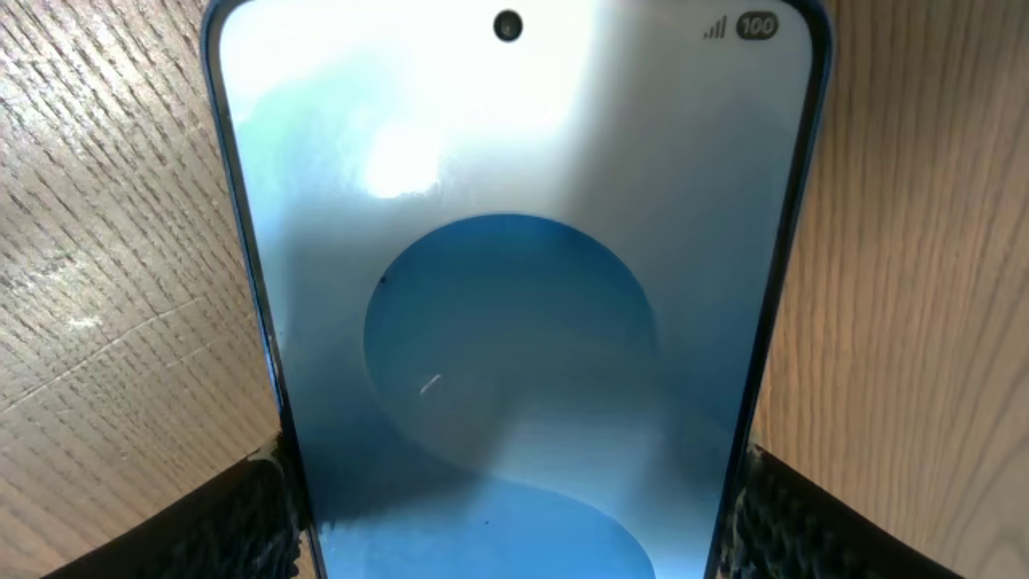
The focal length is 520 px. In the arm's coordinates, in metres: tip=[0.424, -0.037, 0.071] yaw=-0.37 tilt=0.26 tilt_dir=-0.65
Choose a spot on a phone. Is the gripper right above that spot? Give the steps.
Phone: pixel (516, 163)
Going straight down, the gripper lands at: (514, 474)
Gap right in the image ≈ 0.001 m
Gap up in the image ≈ 0.056 m
Image right, in the arm's axes = (cos(yaw), sin(yaw)) = (cos(-0.37), sin(-0.37)) = (0.932, -0.362)
Image up, in the arm's axes = (-sin(yaw), cos(yaw)) = (0.362, 0.932)
Move = gap right · image right + gap up · image up = 0.001 · (0.932, -0.362) + 0.056 · (0.362, 0.932) = (0.021, 0.052) m
New position = tip + move = (0.424, -0.037) + (0.021, 0.052) = (0.445, 0.015) m
Distance to move = √(0.021² + 0.052²) = 0.056 m
Lined up (within 0.02 m)? 0.056 ≥ 0.02, so no
